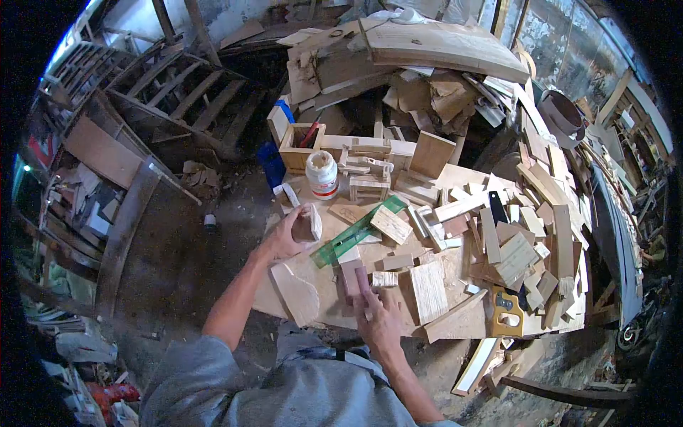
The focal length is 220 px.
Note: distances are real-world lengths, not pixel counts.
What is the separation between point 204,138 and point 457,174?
2.01 meters

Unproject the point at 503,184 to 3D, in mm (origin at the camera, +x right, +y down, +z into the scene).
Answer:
(533, -122, 598)

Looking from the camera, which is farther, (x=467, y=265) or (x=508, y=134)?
(x=508, y=134)

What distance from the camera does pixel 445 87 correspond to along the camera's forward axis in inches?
27.90

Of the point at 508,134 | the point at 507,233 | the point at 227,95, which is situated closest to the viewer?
the point at 507,233

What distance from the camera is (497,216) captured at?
1.657 feet

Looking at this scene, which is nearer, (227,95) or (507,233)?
(507,233)

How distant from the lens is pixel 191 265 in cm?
131.5

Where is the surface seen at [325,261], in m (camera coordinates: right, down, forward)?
(-0.052, 0.099, 0.526)

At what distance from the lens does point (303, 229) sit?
1.831 feet

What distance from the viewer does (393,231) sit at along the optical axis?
530 millimetres

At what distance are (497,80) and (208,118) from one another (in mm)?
2217

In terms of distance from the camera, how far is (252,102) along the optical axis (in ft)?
5.88

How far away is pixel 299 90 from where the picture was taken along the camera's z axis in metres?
0.96

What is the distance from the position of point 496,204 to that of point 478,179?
0.418 ft

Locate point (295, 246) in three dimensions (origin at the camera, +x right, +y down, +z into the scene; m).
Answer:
(-0.117, 0.059, 0.489)

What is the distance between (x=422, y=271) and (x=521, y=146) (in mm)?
713

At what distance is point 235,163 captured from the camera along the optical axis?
1.70 m

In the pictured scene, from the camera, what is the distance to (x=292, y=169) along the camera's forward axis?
2.035 ft

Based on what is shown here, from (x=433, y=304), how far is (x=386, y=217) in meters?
0.24

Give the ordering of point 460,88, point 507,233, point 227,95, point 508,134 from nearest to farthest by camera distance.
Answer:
point 507,233, point 460,88, point 508,134, point 227,95

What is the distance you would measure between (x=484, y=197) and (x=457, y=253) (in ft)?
0.65
